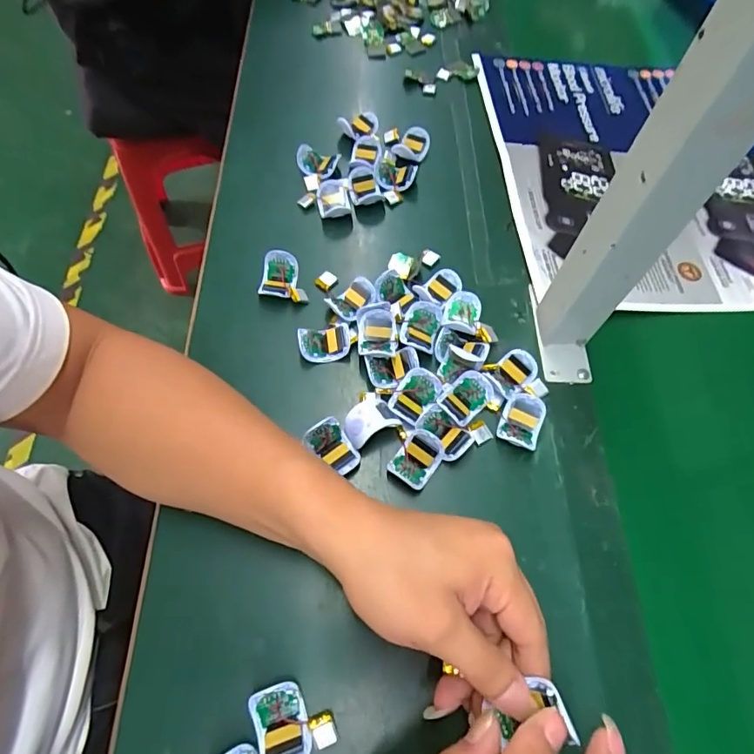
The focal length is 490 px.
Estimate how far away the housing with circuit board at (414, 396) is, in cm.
37.6
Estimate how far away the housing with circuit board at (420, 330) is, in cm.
40.3
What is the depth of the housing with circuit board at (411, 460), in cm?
35.9
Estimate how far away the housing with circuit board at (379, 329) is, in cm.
39.7
